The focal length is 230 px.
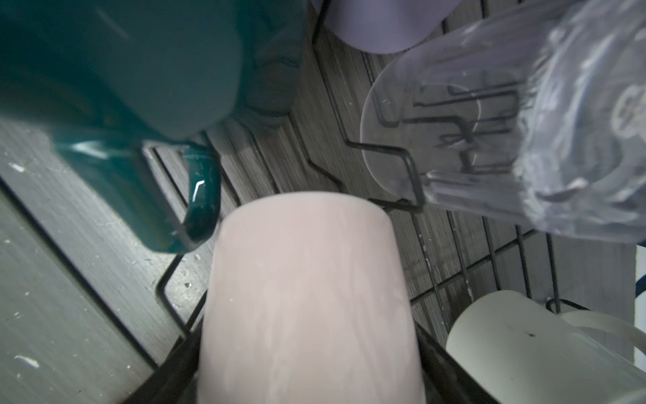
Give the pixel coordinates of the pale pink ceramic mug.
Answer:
(307, 279)

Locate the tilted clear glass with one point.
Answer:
[490, 122]

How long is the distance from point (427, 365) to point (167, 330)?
0.604 ft

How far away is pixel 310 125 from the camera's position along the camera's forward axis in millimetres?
152

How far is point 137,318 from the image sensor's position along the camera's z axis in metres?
0.170

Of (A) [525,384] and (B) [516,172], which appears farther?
(A) [525,384]

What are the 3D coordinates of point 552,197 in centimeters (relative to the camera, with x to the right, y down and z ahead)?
(6.8, -0.2, 6.2)

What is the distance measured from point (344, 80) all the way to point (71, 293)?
23.4cm

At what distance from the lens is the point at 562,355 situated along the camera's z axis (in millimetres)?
134

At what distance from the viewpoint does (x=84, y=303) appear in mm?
162

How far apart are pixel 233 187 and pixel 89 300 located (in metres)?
0.130

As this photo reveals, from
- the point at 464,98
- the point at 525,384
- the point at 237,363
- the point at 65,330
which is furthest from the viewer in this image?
the point at 65,330

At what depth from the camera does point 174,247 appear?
76 mm

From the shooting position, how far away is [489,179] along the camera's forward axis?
71 millimetres

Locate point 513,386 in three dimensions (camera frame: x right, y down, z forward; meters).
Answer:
(0.127, 0.105, 0.139)

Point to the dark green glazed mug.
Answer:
[140,70]

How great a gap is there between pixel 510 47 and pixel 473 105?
0.017 metres

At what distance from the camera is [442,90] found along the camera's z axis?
87 millimetres

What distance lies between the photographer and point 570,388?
12.3 cm

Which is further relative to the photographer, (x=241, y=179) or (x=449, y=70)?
(x=241, y=179)
